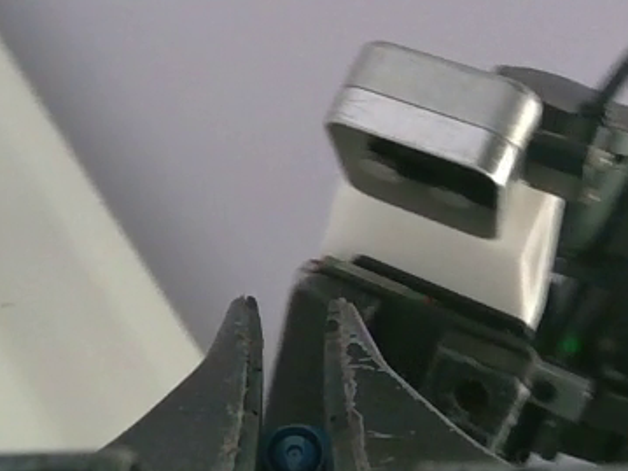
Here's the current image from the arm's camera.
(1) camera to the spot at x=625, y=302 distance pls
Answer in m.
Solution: roughly 0.248 metres
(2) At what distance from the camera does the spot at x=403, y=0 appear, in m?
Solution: roughly 0.634 metres
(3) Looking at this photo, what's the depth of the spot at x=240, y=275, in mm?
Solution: roughly 718 millimetres
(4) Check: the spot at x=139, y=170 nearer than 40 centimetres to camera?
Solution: no
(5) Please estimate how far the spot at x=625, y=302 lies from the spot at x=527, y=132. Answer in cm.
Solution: roughly 10.8 centimetres
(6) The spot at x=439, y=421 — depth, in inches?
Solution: roughly 3.5 inches
